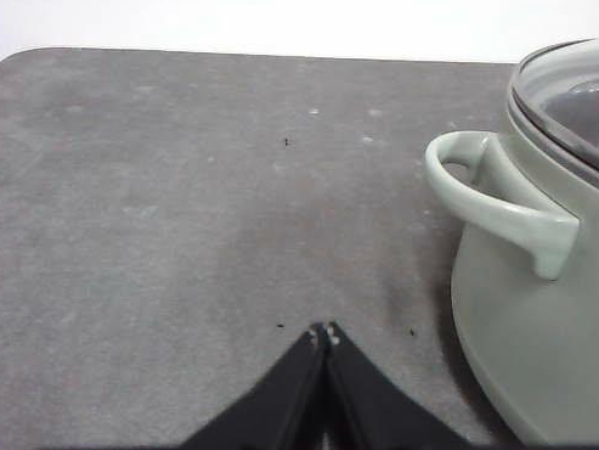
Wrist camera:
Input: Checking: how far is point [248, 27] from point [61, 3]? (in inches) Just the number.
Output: 9.3
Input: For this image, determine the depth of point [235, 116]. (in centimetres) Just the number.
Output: 56.8
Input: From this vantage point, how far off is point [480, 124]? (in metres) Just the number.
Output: 0.570
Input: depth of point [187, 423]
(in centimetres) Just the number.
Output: 25.6
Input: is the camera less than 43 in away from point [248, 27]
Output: Yes.
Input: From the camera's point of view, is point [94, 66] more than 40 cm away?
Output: Yes.
